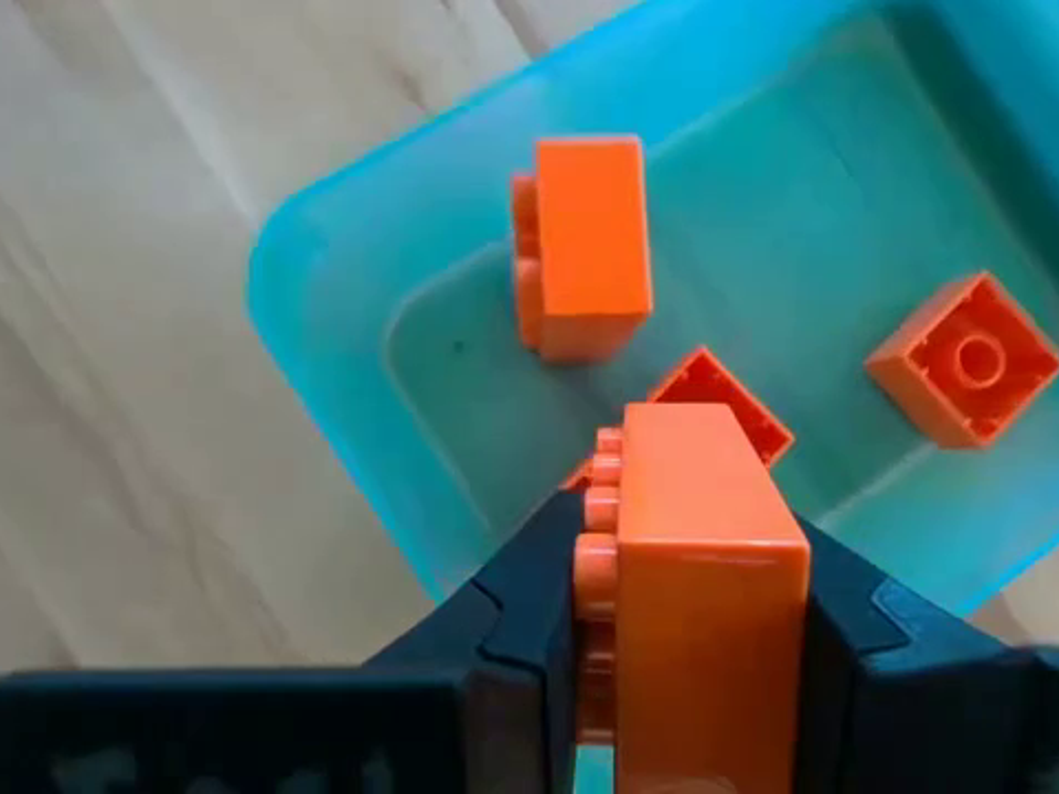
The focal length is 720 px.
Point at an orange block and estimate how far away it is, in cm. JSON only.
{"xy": [965, 365], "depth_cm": 18.0}
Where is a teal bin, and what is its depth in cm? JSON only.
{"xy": [901, 144], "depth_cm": 20.3}
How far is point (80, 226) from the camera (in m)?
0.181
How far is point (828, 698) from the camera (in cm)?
6.7
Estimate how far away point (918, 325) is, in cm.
18.4
